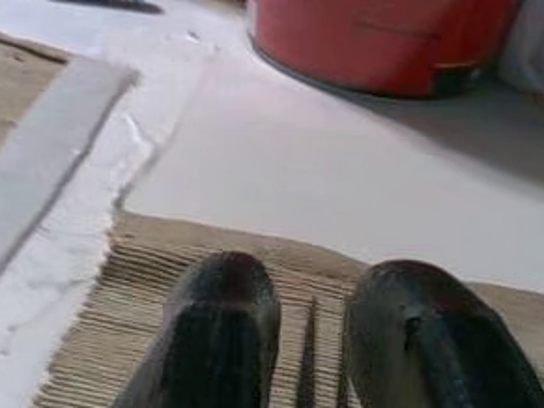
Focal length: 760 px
more distant of the point at column 531, row 47 / the point at column 70, row 317: point at column 531, row 47
distance between the point at column 206, row 274 and the point at column 66, row 403 (cm): 5.8
d(the point at column 318, row 246, the point at column 528, row 294) (cm): 5.7
